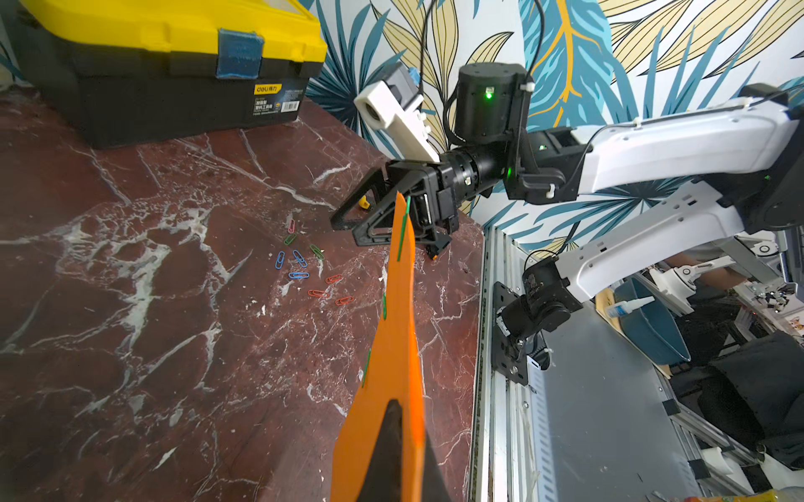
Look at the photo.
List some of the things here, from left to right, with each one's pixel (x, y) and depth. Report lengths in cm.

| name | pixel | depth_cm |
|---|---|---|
| black yellow toolbox | [122, 72] | 30.0 |
| blue plastic bin | [652, 327] | 72.0 |

